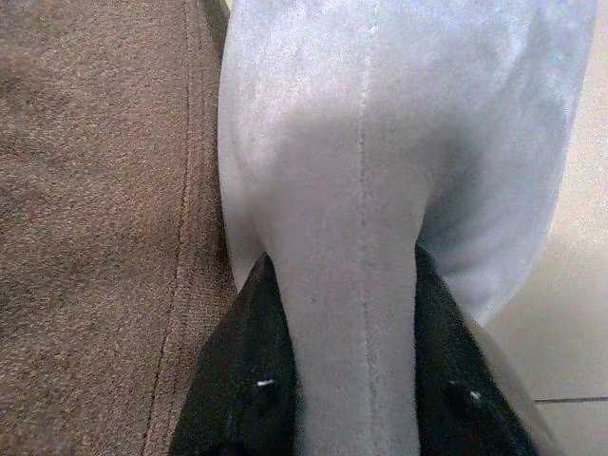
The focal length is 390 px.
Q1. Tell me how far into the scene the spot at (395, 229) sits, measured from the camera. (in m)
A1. 0.06

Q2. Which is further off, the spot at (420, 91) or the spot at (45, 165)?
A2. spot at (45, 165)

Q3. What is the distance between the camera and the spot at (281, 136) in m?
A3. 0.07

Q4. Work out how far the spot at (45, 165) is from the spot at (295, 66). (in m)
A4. 0.06

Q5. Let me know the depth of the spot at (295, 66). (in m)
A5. 0.07

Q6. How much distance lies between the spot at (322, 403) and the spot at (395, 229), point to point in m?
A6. 0.03

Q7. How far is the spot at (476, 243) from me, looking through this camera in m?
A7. 0.10

